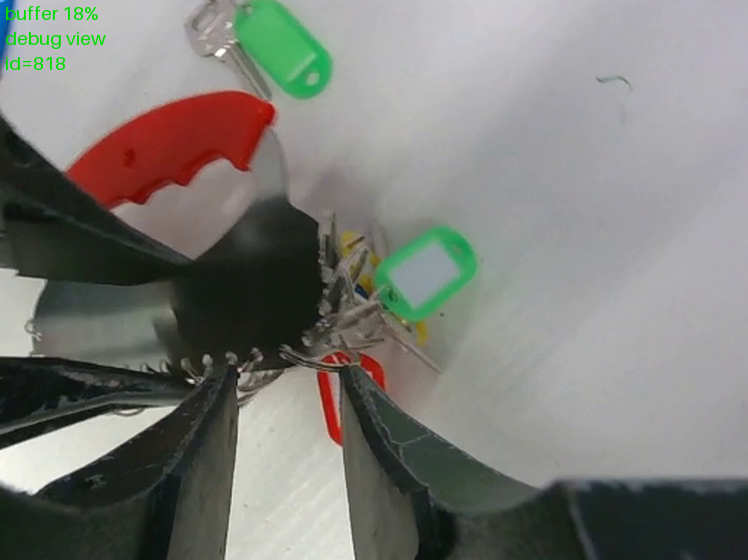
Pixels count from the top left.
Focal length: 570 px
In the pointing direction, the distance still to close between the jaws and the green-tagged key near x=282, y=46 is 13.7 centimeters.
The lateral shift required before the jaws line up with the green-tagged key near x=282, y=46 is 0.3 centimeters left.
